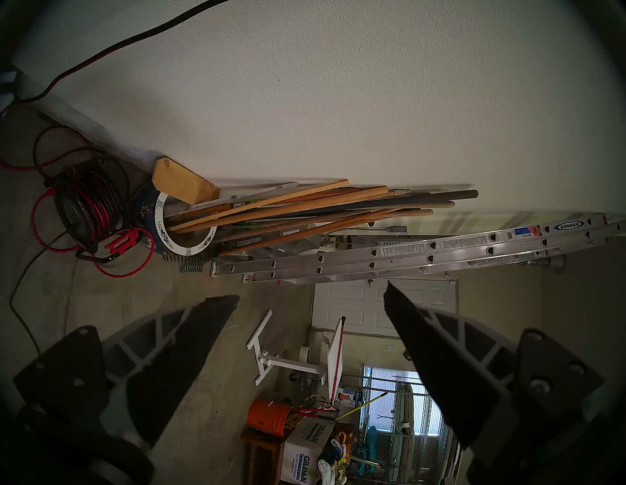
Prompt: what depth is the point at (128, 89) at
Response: 56.6 centimeters or so.

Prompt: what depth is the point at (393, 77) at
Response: 49.2 centimeters or so.

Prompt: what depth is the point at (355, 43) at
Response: 42.5 centimeters or so.

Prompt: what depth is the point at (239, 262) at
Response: 169.9 centimeters or so.

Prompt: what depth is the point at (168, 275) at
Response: 133.4 centimeters or so.

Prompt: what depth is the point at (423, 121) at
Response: 61.9 centimeters or so.

